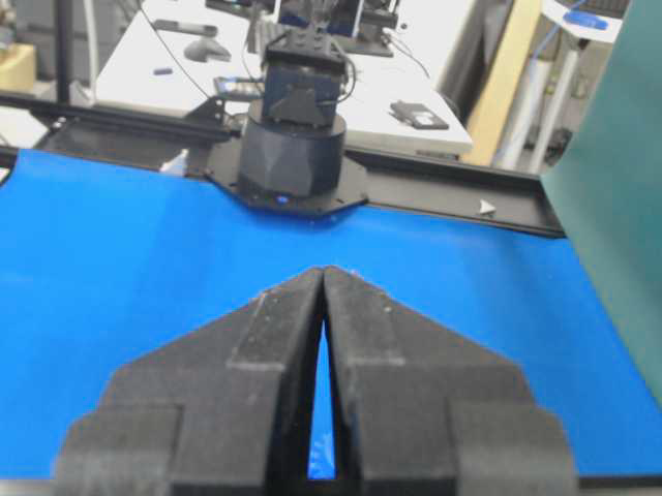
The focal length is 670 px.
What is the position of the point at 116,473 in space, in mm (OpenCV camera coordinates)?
(-22, 23, 71)

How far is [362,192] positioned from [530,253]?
21.8 cm

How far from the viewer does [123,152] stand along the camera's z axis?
2.904ft

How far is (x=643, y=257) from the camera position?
648mm

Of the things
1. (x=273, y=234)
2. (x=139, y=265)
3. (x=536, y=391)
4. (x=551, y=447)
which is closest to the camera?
(x=551, y=447)

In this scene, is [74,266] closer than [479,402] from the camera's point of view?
No

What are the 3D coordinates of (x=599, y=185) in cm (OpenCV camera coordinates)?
(30.6, -8.1, 75.4)

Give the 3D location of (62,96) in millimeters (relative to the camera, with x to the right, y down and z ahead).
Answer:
(-378, -231, 962)

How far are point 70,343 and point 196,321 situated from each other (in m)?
0.105

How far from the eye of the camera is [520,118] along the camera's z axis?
2.228 metres

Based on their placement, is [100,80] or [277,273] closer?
[277,273]

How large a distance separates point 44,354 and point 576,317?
1.666 feet

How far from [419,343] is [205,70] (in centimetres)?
126.1

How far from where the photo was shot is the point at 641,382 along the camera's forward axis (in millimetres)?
614

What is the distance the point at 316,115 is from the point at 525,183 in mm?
366

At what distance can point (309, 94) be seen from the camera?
2.476 feet

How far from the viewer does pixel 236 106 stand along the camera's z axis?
1.087m

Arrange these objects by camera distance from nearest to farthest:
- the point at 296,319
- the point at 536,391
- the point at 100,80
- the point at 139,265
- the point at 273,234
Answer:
the point at 296,319
the point at 536,391
the point at 139,265
the point at 273,234
the point at 100,80

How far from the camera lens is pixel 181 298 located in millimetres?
622

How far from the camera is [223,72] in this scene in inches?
50.51

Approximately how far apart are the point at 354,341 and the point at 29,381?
0.465m

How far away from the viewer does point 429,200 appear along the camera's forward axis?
2.933 ft
